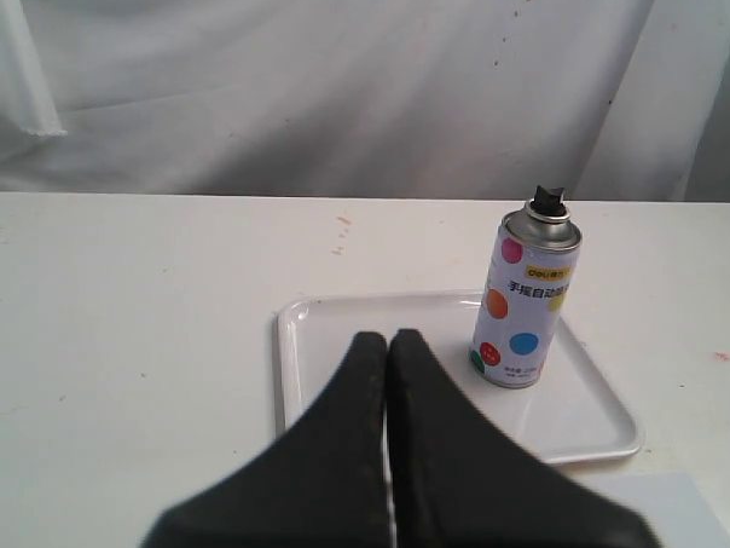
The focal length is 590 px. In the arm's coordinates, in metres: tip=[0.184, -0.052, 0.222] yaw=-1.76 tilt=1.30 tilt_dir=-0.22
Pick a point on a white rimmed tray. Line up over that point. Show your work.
White rimmed tray: pixel (571, 419)
Where the gripper would land: below the image
Error right in the image ≈ 0.176 m
Error up in the image ≈ 0.214 m
Image right, in the arm's axes = (cos(yaw), sin(yaw)) = (cos(-1.76), sin(-1.76)) = (-0.188, -0.982)
Image up, in the arm's axes = (-sin(yaw), cos(yaw)) = (0.982, -0.188)
Move = error right · image right + error up · image up = 0.176 · (-0.188, -0.982) + 0.214 · (0.982, -0.188) = (0.177, -0.213) m
Target = tip + move = (0.184, -0.052) + (0.177, -0.213) = (0.361, -0.265) m
Length of the move = √(0.177² + (-0.213)²) = 0.277 m
Lined up to begin with (within 0.02 m)? 0.277 ≥ 0.02, so no
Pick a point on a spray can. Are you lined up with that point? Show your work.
Spray can: pixel (536, 252)
Where the gripper would land: below the image
Error right in the image ≈ 0.125 m
Error up in the image ≈ 0.259 m
Image right, in the arm's axes = (cos(yaw), sin(yaw)) = (cos(-1.76), sin(-1.76)) = (-0.188, -0.982)
Image up, in the arm's axes = (-sin(yaw), cos(yaw)) = (0.982, -0.188)
Move = error right · image right + error up · image up = 0.125 · (-0.188, -0.982) + 0.259 · (0.982, -0.188) = (0.231, -0.171) m
Target = tip + move = (0.184, -0.052) + (0.231, -0.171) = (0.415, -0.223) m
Length of the move = √(0.231² + (-0.171)²) = 0.287 m
Lined up (within 0.02 m)? 0.287 ≥ 0.02, so no
